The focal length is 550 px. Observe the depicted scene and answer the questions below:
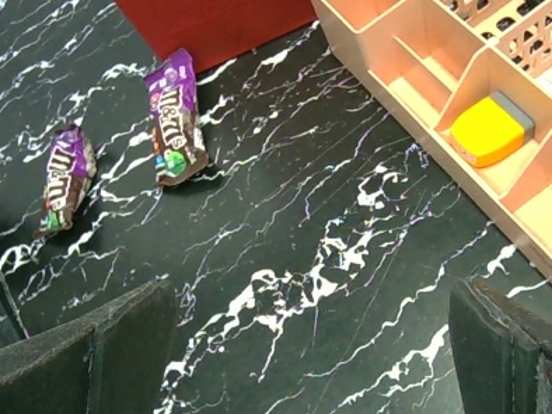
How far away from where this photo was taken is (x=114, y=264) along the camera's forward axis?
52.5 centimetres

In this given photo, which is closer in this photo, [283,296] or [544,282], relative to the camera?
[544,282]

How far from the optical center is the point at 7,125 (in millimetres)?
664

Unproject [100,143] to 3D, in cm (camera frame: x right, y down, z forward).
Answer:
(-18.0, -6.5, 60.0)

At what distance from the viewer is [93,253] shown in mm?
540

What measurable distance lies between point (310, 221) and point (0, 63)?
18.83 inches

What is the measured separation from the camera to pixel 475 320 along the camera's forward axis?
12.1 centimetres

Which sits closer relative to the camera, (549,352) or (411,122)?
(549,352)

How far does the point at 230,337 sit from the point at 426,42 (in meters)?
0.295

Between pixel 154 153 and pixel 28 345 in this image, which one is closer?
pixel 28 345

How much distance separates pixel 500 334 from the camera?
0.102 metres

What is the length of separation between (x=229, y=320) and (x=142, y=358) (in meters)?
0.339

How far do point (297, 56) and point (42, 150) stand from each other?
29.4cm

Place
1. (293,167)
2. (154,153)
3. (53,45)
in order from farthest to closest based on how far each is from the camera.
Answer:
(53,45) → (154,153) → (293,167)

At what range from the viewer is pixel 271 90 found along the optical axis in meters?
0.549

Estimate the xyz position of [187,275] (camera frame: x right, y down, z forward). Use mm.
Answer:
(-76, 60, 492)

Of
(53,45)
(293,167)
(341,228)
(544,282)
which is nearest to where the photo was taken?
(544,282)

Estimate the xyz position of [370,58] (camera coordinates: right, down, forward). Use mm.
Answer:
(78, -122, 450)

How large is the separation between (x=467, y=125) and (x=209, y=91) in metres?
0.279

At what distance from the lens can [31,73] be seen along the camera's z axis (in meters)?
0.690

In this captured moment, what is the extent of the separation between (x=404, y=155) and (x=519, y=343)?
1.263 feet

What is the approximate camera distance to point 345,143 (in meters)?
0.492

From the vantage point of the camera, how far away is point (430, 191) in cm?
44.2
